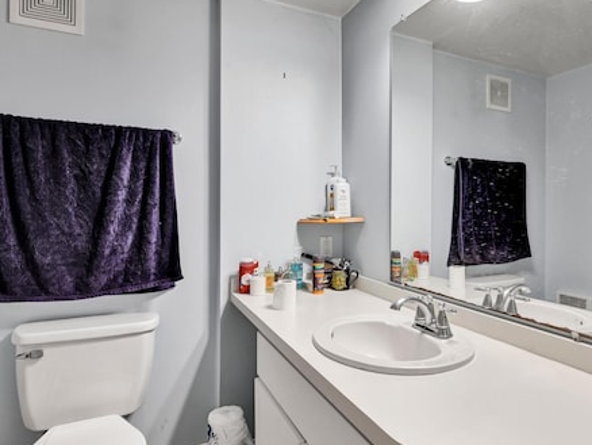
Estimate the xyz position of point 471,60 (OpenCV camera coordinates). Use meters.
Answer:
(0.62, -0.57, 1.31)

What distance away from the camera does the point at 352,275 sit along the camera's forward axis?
1959 mm

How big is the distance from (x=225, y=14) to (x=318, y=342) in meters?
1.59

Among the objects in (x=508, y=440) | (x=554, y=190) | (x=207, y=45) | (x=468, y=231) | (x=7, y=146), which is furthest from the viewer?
(x=207, y=45)

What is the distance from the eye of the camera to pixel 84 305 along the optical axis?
5.95 feet

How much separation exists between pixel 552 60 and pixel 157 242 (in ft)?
5.40

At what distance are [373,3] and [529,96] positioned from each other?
1.03 metres

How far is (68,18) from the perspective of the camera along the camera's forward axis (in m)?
1.76

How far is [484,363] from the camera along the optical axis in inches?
39.1

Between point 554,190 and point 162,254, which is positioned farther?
point 162,254

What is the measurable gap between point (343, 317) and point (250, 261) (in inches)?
25.0

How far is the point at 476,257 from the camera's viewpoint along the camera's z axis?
131cm

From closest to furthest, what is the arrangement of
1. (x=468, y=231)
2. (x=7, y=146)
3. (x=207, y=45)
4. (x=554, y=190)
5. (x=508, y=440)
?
(x=508, y=440) < (x=554, y=190) < (x=468, y=231) < (x=7, y=146) < (x=207, y=45)

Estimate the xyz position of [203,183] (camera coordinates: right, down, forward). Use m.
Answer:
(-0.43, -0.19, 1.97)

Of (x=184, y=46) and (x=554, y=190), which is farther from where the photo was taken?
(x=184, y=46)

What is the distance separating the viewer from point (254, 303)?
1.71 meters

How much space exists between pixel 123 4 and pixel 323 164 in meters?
1.15

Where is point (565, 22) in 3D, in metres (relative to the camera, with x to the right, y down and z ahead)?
(0.74, -0.55, 0.98)

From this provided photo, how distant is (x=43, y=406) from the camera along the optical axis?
1.62 metres

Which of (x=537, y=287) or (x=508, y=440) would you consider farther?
(x=537, y=287)

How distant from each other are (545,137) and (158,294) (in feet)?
5.49

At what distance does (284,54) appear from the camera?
203 centimetres

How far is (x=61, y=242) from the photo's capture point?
1.74 m
